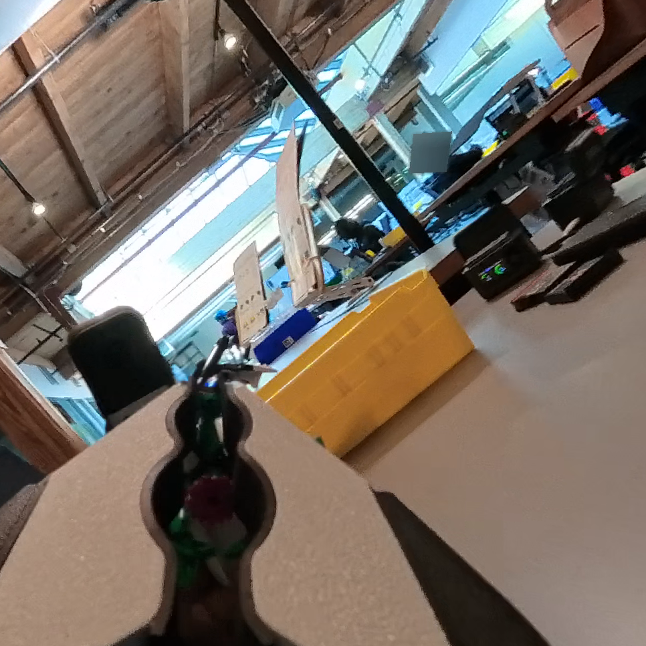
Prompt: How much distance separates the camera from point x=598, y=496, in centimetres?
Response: 26.9

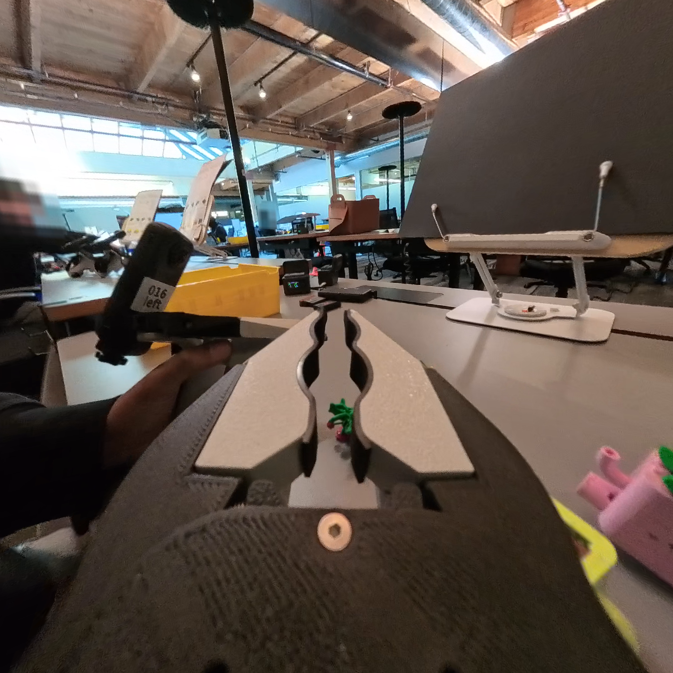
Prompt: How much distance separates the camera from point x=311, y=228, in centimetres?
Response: 324.3

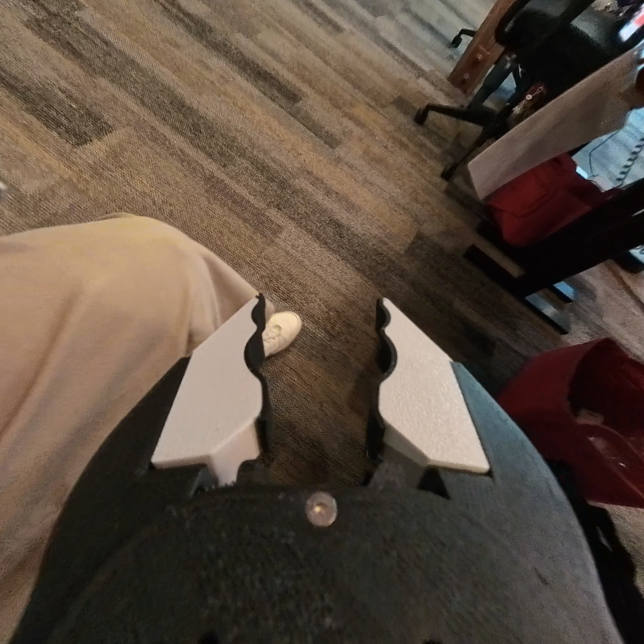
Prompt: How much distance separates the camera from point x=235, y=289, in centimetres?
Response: 26.3

